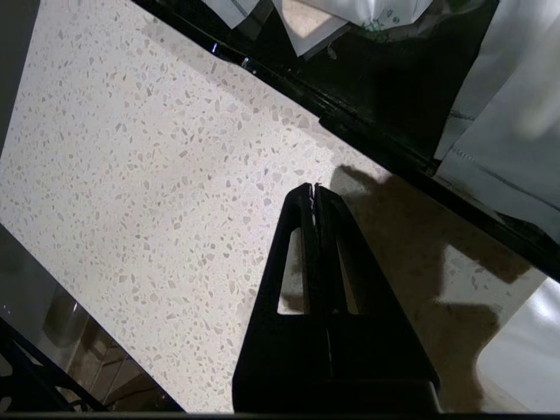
Let me know the depth of the point at (432, 114). In inches, please. roughly 5.7 inches
Farther one, the point at (384, 243) or the point at (549, 249)? the point at (384, 243)
What's the camera's distance to the point at (421, 222), in inches? roughly 6.2 inches
Quick one: depth of the point at (424, 241), in inches? roughly 6.2 inches
Distance from camera to the point at (242, 160) minus distance to the point at (345, 50): what is it, in inches? roughly 1.3 inches
The point at (549, 249) is how far from the point at (424, 241), in inches? roughly 2.3 inches
Kindly provide the distance between the point at (242, 160) and the point at (384, 243). In inches, please. roughly 3.2 inches
